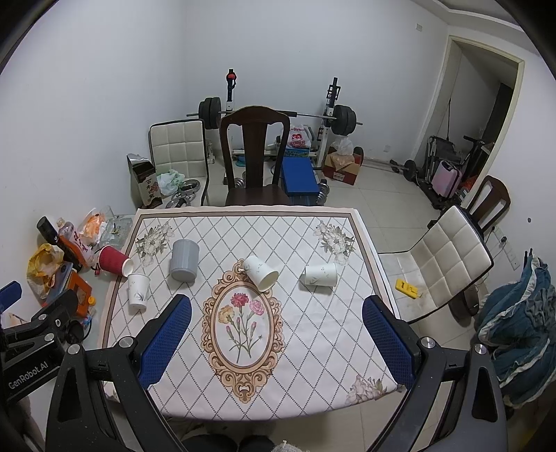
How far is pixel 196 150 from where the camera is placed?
129.8 centimetres

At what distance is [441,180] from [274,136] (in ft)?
7.181

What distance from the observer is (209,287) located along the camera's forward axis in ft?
1.915

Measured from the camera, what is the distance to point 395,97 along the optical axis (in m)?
1.890

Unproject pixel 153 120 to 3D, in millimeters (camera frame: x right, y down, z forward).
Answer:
(-883, -837, 1201)

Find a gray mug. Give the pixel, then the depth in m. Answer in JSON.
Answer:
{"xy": [184, 260], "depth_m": 0.552}

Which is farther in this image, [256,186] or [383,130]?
[383,130]

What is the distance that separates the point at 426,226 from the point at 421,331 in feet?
4.291

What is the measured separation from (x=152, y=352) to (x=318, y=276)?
539 millimetres

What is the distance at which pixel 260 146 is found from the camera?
123.6cm

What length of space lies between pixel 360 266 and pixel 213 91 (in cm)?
213.8

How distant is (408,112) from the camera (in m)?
2.027

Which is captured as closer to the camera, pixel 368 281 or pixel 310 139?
pixel 368 281

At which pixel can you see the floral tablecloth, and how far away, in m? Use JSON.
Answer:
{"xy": [313, 348], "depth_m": 0.494}

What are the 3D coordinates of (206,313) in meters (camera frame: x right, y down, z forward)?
(-0.186, 0.207, 0.532)

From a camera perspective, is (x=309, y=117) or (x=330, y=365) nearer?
(x=330, y=365)

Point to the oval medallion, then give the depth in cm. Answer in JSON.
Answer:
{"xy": [242, 334], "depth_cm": 50.6}

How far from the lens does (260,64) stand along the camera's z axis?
1609mm

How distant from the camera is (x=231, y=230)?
72.6 cm

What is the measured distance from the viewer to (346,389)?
1.372 feet
